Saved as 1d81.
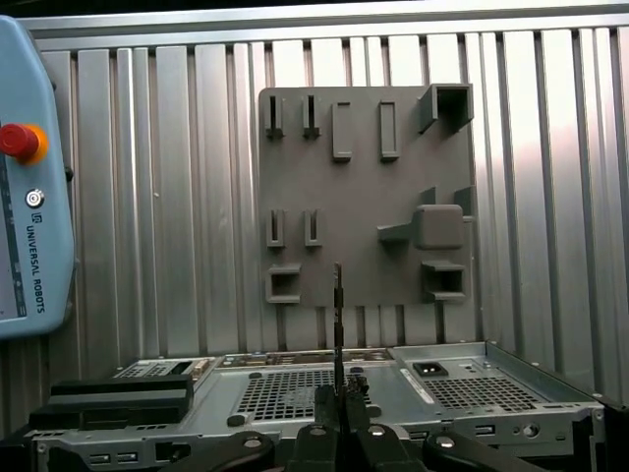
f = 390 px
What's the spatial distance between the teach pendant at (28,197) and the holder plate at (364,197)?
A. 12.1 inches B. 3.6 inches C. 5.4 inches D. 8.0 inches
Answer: A
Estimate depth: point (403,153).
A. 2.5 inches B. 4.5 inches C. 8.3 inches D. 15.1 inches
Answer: D
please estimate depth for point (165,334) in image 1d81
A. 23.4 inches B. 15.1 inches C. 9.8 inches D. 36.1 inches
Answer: B
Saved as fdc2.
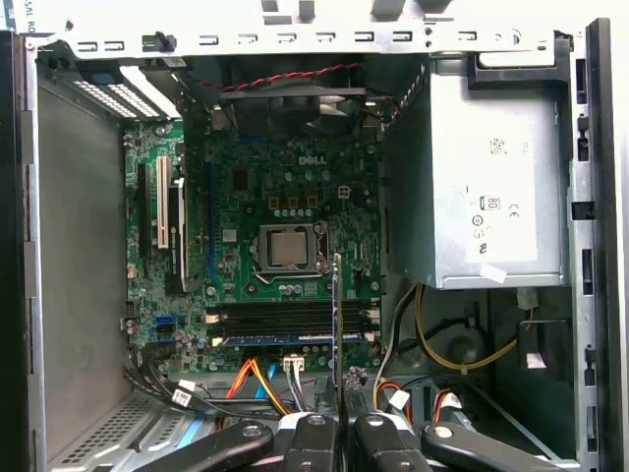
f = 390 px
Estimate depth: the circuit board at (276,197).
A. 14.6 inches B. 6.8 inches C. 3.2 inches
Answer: A
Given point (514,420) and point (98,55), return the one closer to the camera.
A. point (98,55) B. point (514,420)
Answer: A
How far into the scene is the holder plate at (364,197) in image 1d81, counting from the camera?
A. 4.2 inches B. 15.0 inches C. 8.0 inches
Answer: B
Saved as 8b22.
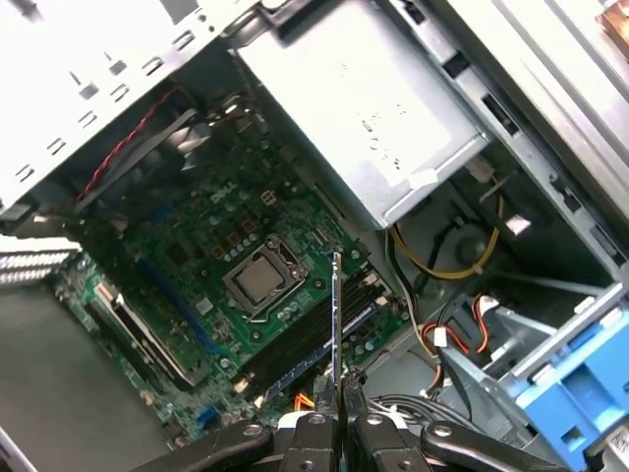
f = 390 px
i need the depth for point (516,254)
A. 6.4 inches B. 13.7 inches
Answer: B
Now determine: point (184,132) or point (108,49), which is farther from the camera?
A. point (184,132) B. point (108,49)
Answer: B
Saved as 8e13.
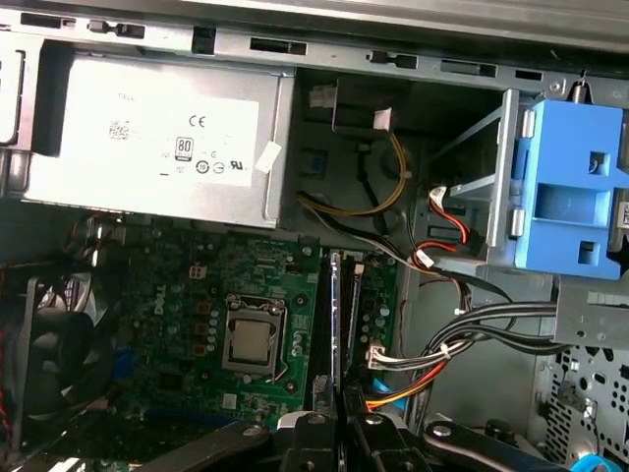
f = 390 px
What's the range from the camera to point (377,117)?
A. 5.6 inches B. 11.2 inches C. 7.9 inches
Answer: C
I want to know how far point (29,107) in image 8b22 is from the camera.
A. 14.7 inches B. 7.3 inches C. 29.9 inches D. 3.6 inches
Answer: A
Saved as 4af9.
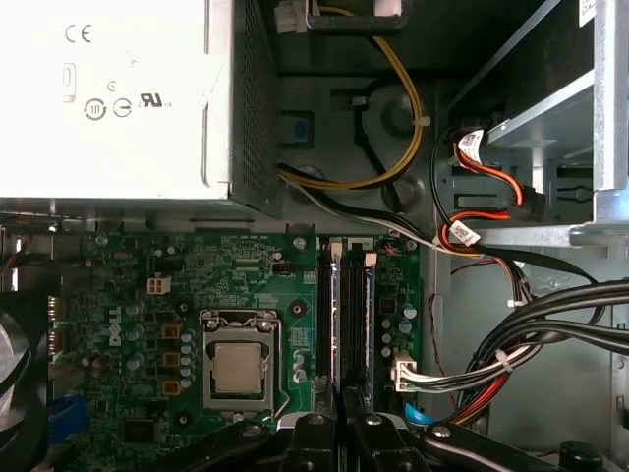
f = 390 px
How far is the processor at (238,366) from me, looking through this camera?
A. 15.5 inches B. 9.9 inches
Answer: B
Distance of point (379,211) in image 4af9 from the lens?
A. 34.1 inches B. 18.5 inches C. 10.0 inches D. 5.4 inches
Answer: C
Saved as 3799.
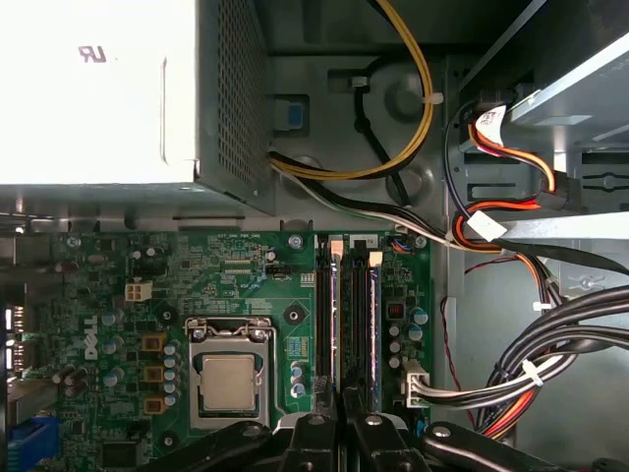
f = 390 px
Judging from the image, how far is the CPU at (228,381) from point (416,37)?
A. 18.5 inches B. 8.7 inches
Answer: B
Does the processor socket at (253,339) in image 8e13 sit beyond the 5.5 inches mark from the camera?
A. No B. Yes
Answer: B
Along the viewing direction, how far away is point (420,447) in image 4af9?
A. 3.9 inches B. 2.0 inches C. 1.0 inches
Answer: A
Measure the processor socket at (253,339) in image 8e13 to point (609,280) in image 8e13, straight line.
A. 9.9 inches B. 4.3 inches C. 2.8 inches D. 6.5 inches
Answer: A
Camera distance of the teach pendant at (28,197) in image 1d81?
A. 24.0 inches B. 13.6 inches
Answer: B
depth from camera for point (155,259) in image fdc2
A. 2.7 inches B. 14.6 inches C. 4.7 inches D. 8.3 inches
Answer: B
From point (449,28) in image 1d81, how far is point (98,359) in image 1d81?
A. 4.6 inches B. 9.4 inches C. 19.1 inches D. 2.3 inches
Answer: C
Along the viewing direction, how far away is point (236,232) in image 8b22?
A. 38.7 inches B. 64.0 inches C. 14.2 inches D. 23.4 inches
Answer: C
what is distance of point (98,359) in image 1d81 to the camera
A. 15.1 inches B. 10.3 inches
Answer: A
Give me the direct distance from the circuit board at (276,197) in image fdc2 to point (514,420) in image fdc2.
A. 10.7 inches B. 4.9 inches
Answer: A
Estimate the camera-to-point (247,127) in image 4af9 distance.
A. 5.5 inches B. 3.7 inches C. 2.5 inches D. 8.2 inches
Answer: A
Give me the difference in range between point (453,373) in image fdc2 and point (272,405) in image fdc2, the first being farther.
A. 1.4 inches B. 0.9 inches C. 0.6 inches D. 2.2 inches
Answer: D
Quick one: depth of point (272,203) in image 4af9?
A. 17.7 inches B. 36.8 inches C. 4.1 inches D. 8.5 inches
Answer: D
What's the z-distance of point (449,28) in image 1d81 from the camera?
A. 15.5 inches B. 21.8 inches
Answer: A
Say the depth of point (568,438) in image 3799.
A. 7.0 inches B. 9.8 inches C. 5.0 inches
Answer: B
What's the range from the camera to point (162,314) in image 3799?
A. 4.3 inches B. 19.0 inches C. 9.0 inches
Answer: C
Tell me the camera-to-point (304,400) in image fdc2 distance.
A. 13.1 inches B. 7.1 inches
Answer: A
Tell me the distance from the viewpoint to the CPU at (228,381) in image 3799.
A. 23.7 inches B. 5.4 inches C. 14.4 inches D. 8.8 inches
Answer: D
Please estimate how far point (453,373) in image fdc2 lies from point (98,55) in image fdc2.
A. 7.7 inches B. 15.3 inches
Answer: B
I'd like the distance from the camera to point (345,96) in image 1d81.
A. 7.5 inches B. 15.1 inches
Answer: B
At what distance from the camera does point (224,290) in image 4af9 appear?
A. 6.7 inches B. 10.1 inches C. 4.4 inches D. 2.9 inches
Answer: B
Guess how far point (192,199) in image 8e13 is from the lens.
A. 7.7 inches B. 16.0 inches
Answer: A
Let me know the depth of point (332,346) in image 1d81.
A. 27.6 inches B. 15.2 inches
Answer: B
